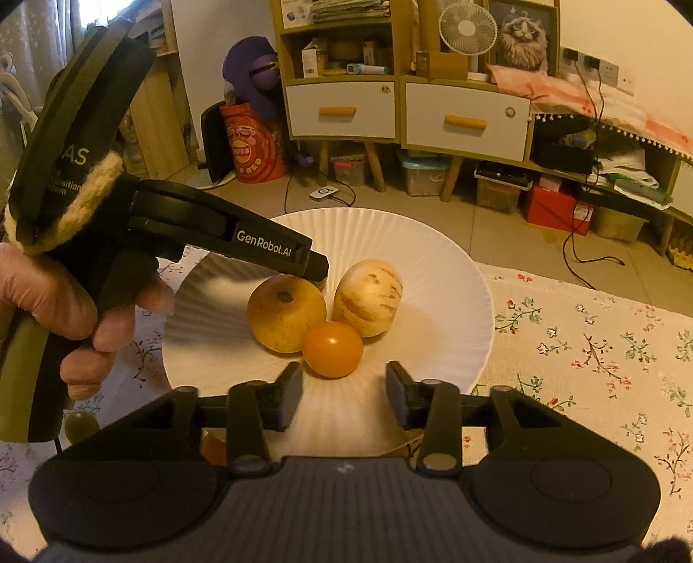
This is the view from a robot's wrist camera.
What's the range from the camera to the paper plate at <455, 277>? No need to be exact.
21 cm
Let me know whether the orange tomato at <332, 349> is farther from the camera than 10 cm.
yes
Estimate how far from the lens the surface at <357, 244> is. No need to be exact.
26 cm
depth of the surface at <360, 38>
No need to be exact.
82 cm
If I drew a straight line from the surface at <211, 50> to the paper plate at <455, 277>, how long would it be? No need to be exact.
161 cm
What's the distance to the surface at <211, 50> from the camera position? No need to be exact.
110 cm
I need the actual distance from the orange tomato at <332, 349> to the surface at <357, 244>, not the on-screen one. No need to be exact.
11 cm
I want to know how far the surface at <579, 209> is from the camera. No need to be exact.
78 cm
